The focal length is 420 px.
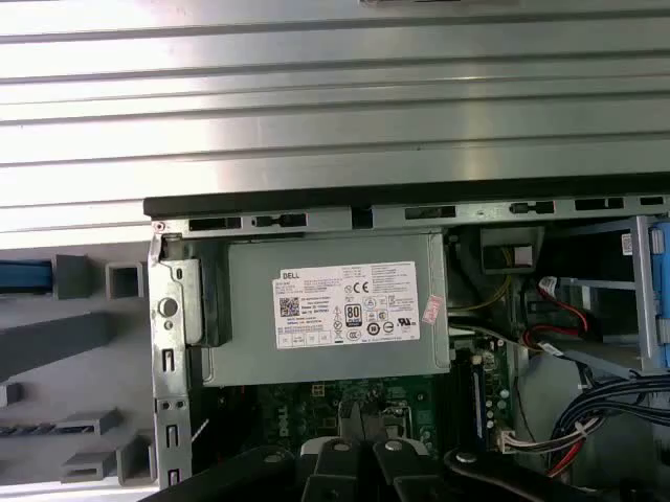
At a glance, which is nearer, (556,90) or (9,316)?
(9,316)

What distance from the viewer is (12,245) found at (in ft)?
1.232

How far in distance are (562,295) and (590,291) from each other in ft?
0.071

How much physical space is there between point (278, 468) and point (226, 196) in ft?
0.475

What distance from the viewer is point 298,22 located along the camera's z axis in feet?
1.268

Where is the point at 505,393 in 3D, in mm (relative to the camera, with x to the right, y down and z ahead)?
(149, 121, 360)

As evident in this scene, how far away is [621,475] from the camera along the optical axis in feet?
1.228

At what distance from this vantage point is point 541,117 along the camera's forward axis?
389mm

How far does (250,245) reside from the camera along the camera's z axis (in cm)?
22.2

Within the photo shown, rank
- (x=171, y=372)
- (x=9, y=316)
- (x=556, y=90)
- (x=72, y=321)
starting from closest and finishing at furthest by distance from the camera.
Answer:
(x=171, y=372) → (x=72, y=321) → (x=9, y=316) → (x=556, y=90)

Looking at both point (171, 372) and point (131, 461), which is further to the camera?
point (131, 461)

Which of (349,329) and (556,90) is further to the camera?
(556,90)

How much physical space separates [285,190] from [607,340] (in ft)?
0.807

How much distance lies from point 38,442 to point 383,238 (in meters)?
0.366

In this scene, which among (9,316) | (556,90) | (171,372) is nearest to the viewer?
(171,372)

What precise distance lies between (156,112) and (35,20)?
14.2 centimetres

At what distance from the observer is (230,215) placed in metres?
0.213

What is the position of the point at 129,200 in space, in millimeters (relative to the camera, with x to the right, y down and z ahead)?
(-190, -51, 379)

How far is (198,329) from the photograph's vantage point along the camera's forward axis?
20.9 centimetres

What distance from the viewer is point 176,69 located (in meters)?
0.383

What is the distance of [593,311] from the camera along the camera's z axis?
0.303 meters

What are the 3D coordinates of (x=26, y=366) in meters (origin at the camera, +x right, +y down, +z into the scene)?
(-0.200, 0.072, 0.265)

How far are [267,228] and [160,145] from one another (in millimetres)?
228
